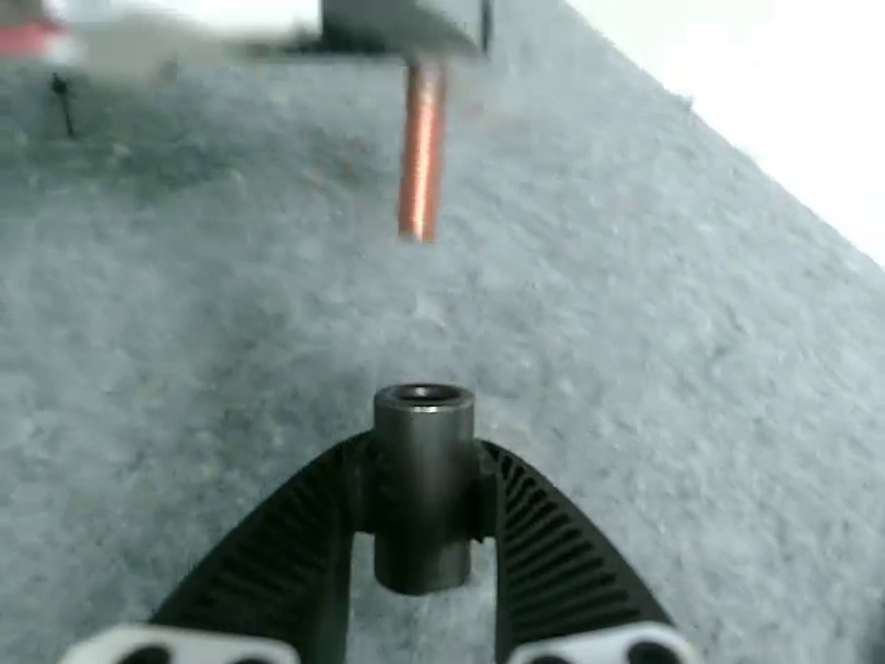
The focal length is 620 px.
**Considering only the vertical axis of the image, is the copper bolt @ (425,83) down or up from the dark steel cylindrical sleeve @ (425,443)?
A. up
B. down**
A

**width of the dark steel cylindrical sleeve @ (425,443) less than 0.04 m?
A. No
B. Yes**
B

